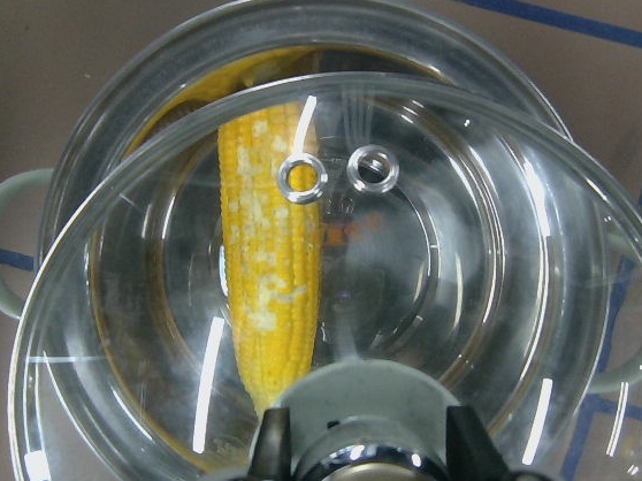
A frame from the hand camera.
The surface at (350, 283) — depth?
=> Approx. 28.5 cm
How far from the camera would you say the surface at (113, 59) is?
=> Approx. 35.7 cm
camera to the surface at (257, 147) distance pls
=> Approx. 25.3 cm
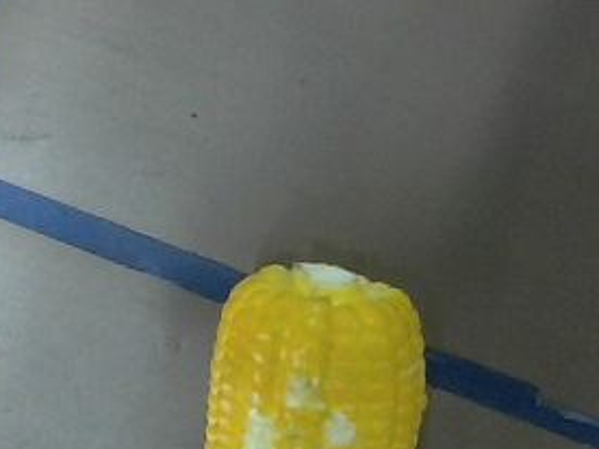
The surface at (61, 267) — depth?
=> Approx. 27.0 cm
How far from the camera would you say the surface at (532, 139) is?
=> Approx. 26.9 cm
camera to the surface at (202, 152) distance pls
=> Approx. 26.6 cm
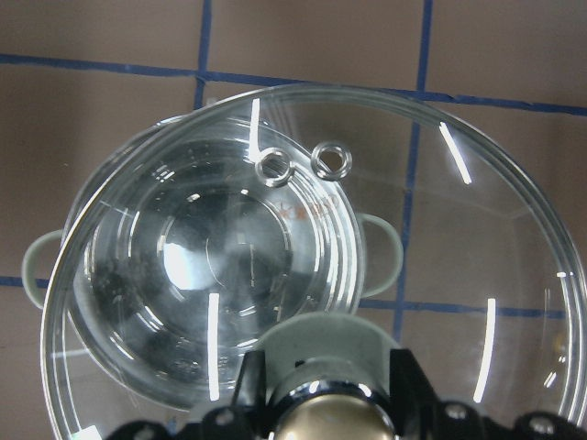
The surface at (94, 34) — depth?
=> Approx. 45.7 cm
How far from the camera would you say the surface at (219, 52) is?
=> Approx. 46.5 cm
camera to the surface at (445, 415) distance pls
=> Approx. 10.9 cm
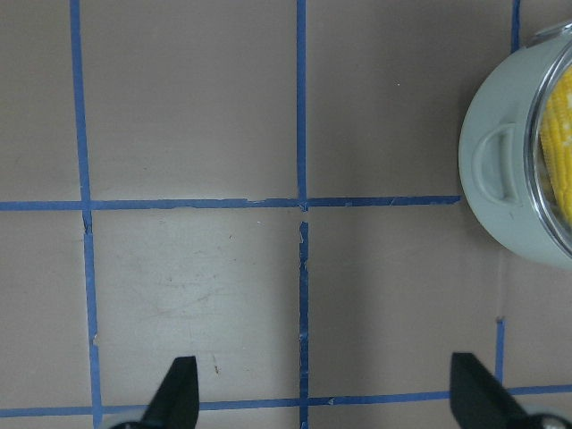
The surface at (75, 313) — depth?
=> Approx. 47.1 cm
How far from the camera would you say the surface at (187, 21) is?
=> Approx. 44.8 cm
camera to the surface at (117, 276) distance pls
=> Approx. 47.0 cm
